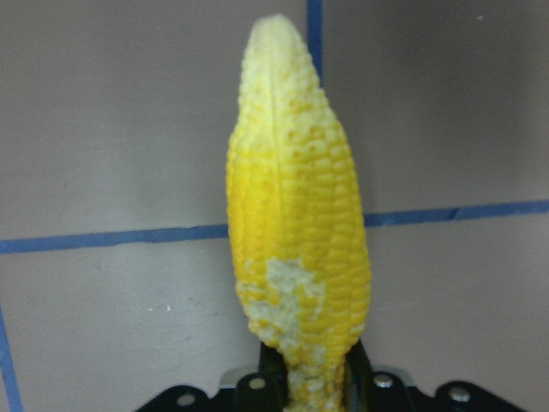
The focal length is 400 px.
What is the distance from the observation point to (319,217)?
122 millimetres

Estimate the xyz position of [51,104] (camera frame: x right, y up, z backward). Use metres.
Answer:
(-0.147, 0.067, -0.259)

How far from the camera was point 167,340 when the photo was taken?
0.304 m

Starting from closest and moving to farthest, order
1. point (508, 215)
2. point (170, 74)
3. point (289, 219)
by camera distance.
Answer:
point (289, 219) < point (170, 74) < point (508, 215)

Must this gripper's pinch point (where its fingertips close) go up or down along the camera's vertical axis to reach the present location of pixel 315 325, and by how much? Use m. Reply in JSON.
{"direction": "up", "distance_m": 0.020}

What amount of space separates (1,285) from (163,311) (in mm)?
116

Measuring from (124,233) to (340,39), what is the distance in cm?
19.9

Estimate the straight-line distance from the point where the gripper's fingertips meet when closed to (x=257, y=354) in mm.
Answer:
164

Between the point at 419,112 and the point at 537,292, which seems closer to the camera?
the point at 419,112

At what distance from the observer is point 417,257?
302 mm

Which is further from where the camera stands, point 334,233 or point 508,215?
point 508,215

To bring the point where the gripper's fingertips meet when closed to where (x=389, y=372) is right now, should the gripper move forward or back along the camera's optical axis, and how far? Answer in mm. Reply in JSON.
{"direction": "back", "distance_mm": 42}

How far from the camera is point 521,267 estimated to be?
31.0 cm

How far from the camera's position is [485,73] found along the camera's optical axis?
0.272 metres

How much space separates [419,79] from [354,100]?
0.151 feet

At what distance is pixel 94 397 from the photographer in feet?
1.025

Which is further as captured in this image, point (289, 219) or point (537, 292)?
point (537, 292)

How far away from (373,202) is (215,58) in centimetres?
14.8

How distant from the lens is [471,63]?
0.885 ft

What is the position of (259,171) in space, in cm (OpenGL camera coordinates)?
(-0.5, 1.1, -12.2)

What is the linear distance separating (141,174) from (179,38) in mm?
93

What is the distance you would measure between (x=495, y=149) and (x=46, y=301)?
0.344 m

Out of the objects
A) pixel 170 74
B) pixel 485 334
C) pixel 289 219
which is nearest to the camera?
pixel 289 219

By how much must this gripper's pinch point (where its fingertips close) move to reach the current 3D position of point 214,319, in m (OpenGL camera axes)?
(-0.060, -0.028, -0.142)

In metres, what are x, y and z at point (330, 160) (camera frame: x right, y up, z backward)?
(0.016, 0.014, -0.121)

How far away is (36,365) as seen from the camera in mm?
302

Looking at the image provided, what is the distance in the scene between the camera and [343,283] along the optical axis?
126mm
